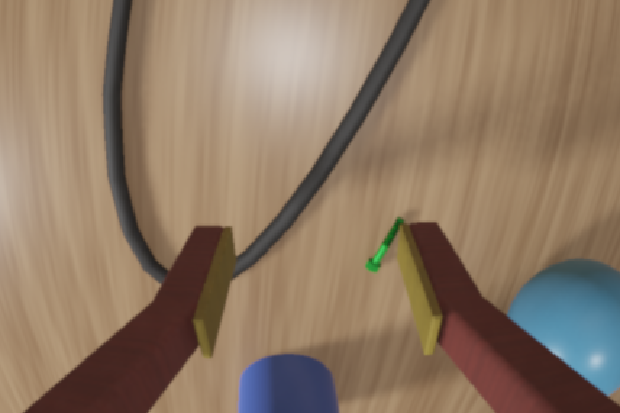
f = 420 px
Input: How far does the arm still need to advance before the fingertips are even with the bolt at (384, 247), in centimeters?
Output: 2.3 cm
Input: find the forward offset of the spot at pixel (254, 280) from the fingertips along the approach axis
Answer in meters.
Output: 0.022 m
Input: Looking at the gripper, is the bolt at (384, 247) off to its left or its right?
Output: Right
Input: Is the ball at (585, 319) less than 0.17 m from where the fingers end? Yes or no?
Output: Yes
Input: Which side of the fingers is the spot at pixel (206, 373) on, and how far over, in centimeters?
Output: 4.4 cm to the left
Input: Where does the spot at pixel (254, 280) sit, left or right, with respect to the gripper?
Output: Left
